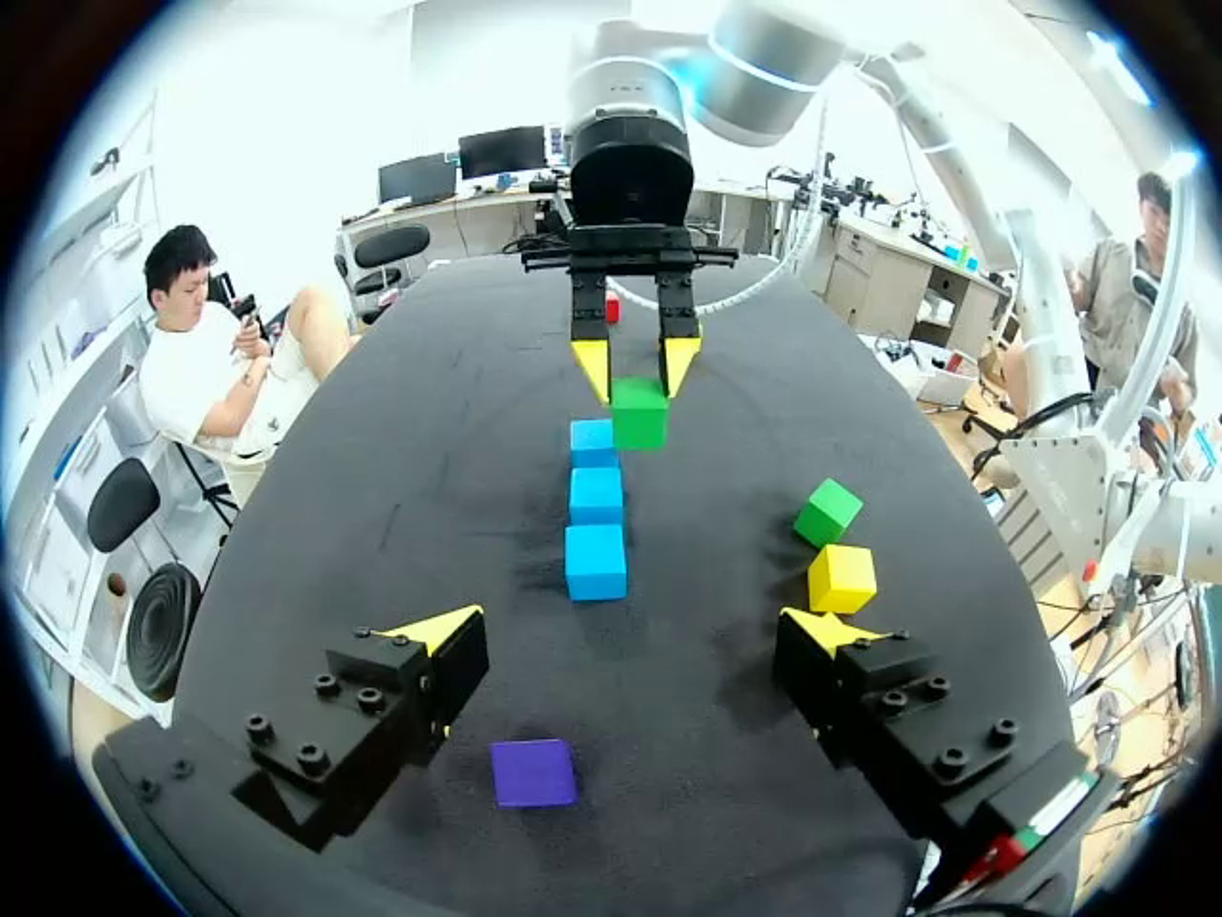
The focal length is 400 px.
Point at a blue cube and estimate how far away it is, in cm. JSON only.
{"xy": [596, 562], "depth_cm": 20.0}
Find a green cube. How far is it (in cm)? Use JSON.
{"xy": [833, 505], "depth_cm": 22.9}
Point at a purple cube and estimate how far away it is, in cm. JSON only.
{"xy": [531, 772], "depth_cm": 12.5}
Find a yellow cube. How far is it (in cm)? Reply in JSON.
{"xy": [837, 577], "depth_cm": 19.3}
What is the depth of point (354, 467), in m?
0.281
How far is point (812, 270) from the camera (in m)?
2.269
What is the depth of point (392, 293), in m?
1.201
